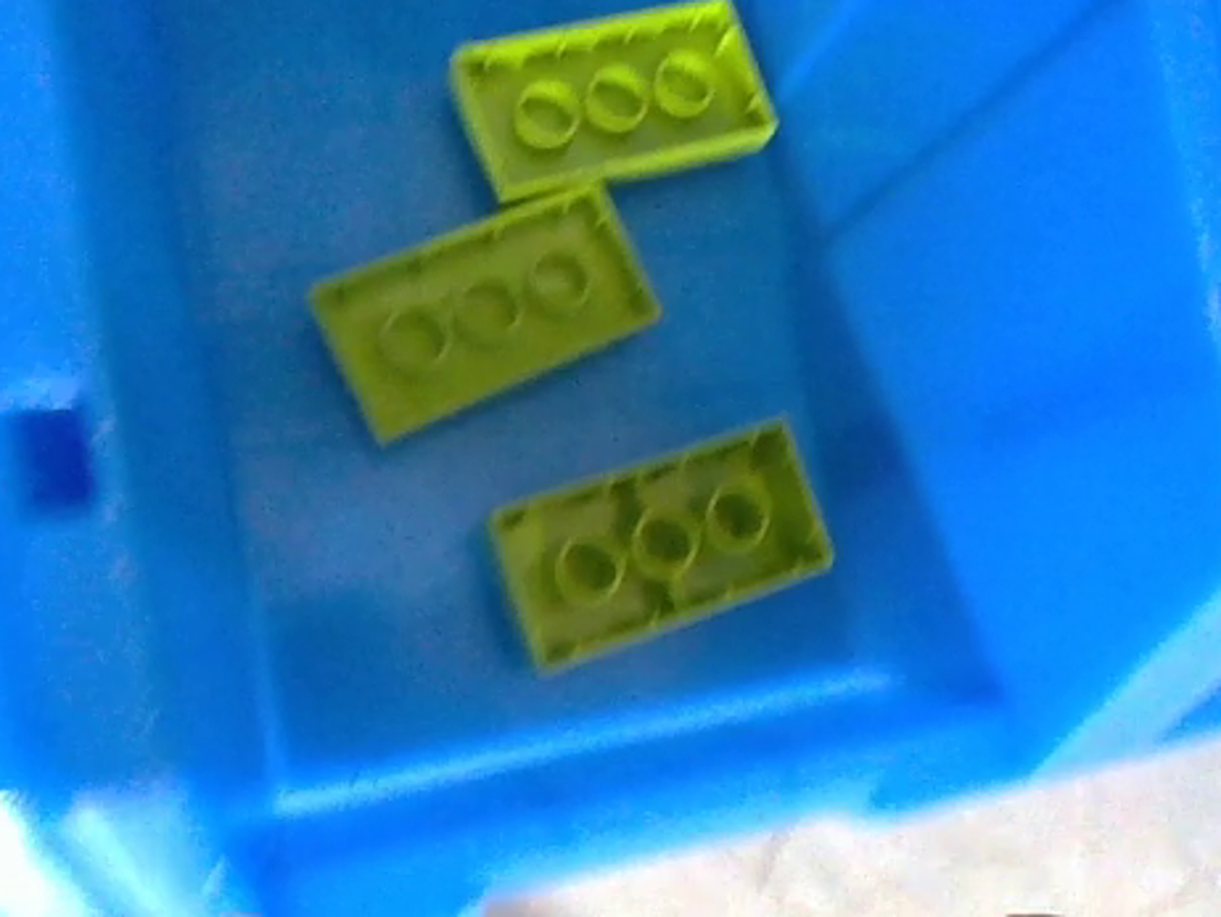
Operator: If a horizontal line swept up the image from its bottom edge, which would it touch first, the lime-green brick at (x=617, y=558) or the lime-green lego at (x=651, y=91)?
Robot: the lime-green brick
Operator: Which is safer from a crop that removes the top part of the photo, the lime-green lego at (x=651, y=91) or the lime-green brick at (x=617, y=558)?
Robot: the lime-green brick
